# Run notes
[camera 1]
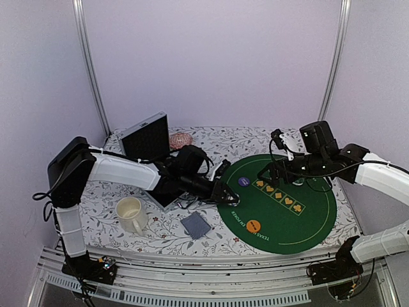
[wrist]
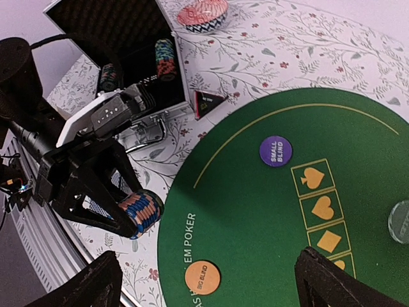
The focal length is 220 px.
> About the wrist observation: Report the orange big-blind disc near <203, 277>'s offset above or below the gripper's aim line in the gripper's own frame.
down 175 mm
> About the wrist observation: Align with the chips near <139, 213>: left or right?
left
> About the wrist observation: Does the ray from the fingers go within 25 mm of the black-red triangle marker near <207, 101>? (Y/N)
Y
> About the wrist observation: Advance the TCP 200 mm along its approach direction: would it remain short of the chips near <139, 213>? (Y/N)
N
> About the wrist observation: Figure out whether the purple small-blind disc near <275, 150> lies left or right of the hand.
right
